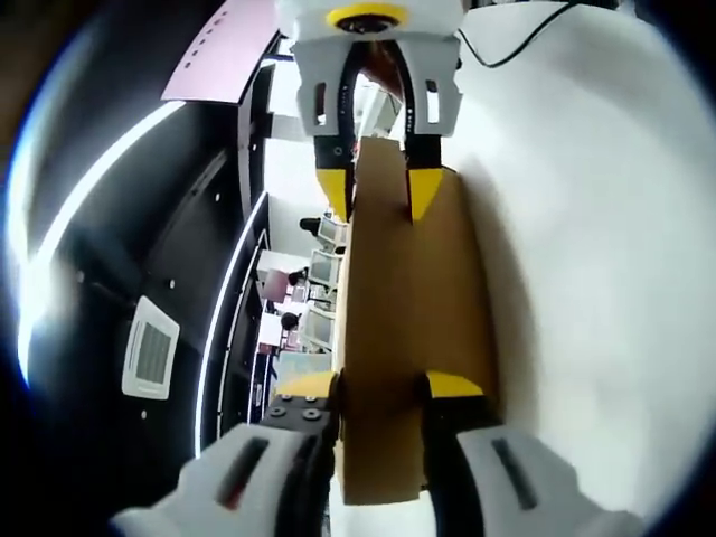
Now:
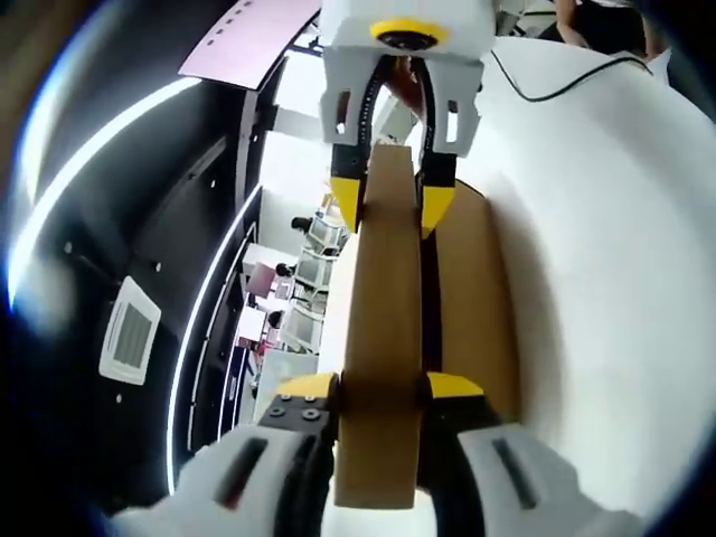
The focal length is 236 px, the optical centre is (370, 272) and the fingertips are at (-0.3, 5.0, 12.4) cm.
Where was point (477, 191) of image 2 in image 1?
[452, 170]
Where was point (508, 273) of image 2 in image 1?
[483, 257]
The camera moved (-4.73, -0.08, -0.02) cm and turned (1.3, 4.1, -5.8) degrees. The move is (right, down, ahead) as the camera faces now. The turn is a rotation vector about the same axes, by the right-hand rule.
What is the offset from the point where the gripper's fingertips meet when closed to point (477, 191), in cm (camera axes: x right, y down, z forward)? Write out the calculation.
Match in image 1: (452, 170)
Lens distortion: too large to triangulate
Depth by eye: about 27.5 cm
Right of the camera: about 14.0 cm
Down from the camera: about -10.7 cm
Offset = (right, down, depth) - fingertips = (14.0, -10.7, 27.5) - (-0.3, 5.0, 12.4) = (14.3, -15.7, 15.1) cm
If I closed now, would that point be between the fingertips? no
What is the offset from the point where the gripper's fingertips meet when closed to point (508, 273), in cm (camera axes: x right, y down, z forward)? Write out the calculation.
Match in image 1: (483, 257)
Lens distortion: too large to triangulate
Depth by eye: about 20.8 cm
Right of the camera: about 13.9 cm
Down from the camera: about 0.1 cm
Offset = (right, down, depth) - fingertips = (13.9, 0.1, 20.8) - (-0.3, 5.0, 12.4) = (14.2, -4.9, 8.4) cm
If I closed now, would that point be between the fingertips? no
